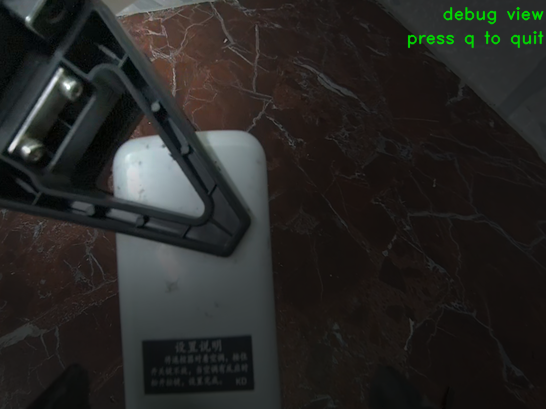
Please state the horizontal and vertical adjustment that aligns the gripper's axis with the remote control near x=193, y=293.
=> Left by 0.4 in, then up by 0.2 in.
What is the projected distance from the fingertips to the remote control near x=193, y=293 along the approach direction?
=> Around 1.1 in.
